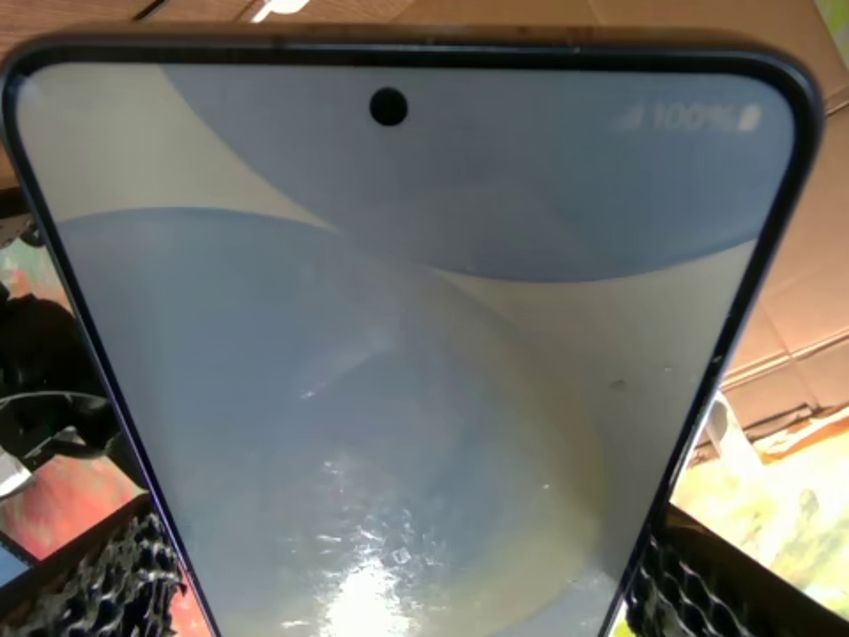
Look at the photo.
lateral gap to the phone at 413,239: Right by 0.1 cm.
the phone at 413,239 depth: 5.9 cm.
